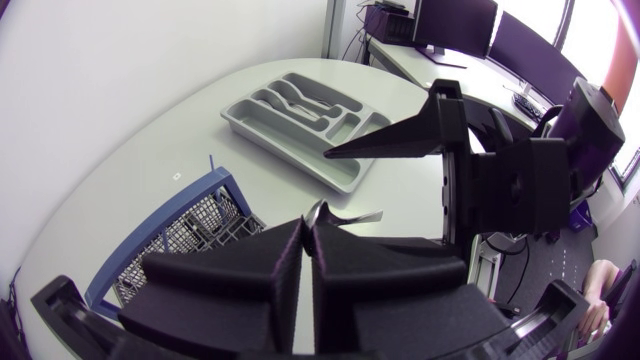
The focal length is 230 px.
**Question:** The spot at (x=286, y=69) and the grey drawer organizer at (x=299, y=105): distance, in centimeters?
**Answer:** 26.2

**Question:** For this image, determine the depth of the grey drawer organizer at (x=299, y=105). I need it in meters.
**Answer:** 0.627

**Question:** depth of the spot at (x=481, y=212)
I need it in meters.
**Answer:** 0.102

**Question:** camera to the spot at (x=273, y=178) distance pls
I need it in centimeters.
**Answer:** 46.3

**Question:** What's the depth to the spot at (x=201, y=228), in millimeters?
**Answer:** 255

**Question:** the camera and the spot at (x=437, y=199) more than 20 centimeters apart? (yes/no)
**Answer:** yes

